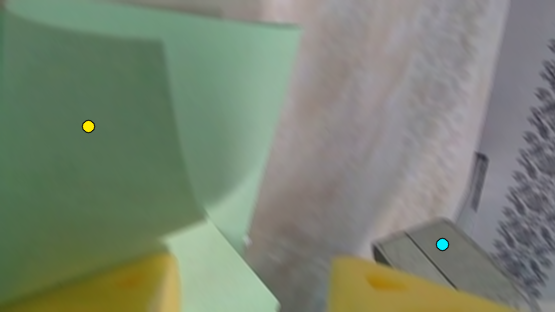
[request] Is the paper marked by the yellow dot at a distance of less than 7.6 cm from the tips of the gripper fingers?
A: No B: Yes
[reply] B
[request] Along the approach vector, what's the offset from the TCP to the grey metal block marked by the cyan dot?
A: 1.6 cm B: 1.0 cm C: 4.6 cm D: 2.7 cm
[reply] D
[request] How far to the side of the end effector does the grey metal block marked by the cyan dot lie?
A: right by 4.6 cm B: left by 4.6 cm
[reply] A
